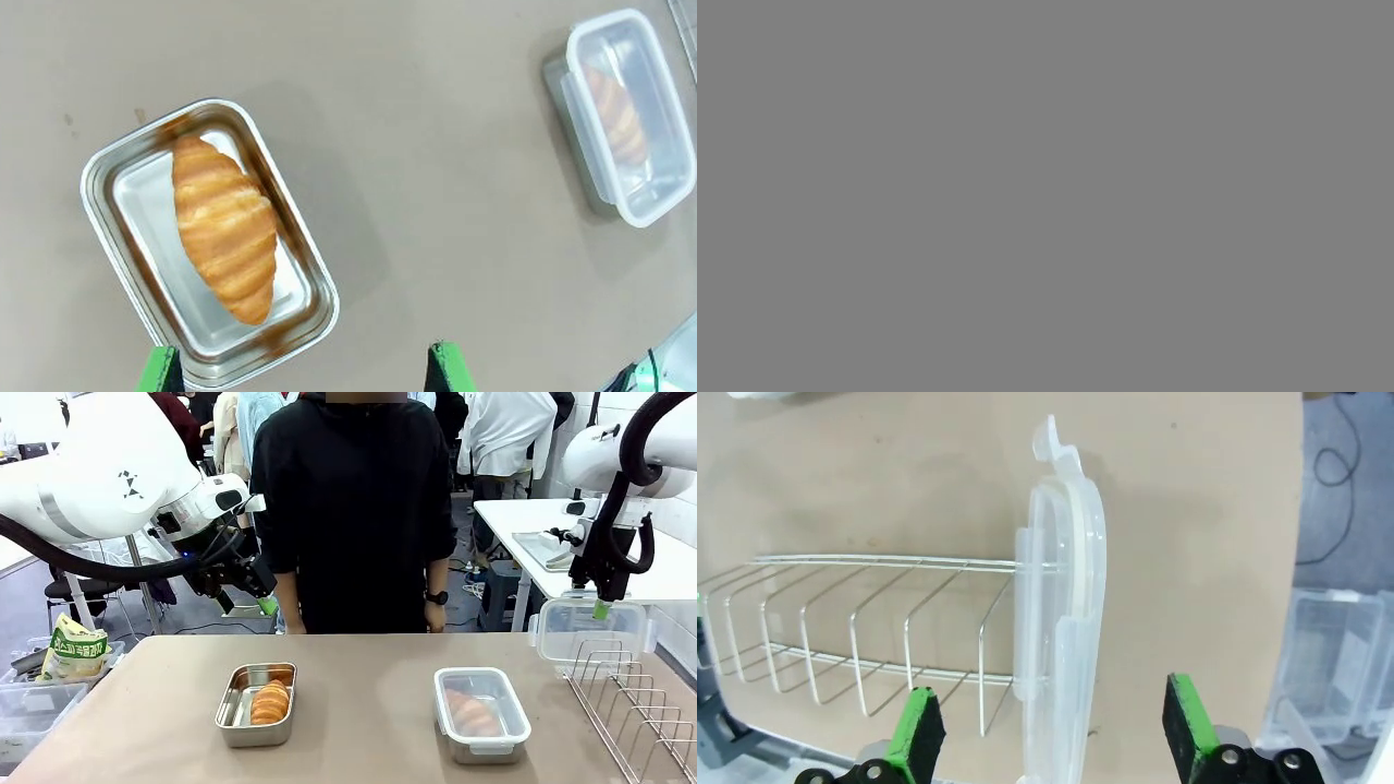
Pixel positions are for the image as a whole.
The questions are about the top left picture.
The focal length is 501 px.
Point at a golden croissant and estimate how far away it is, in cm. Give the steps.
Location: (225, 228)
Opposite edges: (221, 152), (235, 318)
Apparent size = √((235 − 221)² + (318 − 152)²) = 167 px
Real size ≈ 12.1 cm
Depth = focal length × real size / apparent size = 501 × 12.1 / 167 = 36.3 cm
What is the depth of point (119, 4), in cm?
36.3
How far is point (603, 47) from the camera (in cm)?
41.7
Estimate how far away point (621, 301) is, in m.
0.438
